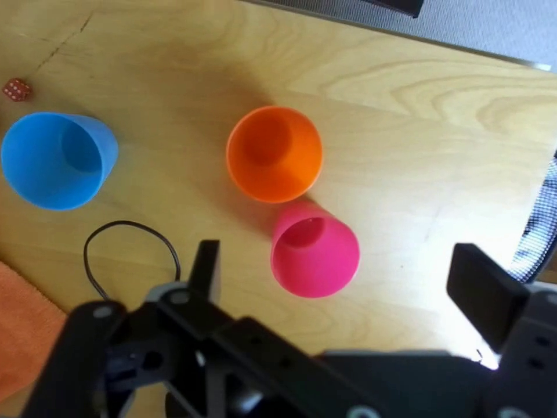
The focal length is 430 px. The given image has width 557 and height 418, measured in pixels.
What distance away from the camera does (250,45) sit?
1.261 ft

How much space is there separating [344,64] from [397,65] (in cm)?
4.9

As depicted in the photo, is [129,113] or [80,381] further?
[129,113]

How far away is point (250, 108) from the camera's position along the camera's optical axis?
400 millimetres

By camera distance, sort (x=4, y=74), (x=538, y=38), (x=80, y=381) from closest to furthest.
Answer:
1. (x=80, y=381)
2. (x=4, y=74)
3. (x=538, y=38)

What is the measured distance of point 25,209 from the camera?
0.41 m

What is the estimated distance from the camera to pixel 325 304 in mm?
471

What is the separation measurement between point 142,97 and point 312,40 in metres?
0.16

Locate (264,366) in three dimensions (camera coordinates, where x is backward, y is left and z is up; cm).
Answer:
(-8.2, 0.3, -3.0)

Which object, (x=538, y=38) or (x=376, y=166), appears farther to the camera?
(x=538, y=38)

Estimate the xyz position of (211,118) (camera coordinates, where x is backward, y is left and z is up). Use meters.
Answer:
(-0.399, 0.064, 0.085)

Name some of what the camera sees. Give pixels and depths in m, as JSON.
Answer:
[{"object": "pink cup", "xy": [318, 258], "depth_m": 0.422}, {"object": "blue cup", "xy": [54, 162], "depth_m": 0.377}, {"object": "orange cup", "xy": [277, 156], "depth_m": 0.415}]

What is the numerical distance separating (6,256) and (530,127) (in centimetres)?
53.7

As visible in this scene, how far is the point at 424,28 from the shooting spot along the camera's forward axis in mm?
1151

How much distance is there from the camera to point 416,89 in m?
0.41

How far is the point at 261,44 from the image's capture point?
385mm

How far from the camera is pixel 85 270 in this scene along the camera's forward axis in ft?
1.37

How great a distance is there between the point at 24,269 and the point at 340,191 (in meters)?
0.33
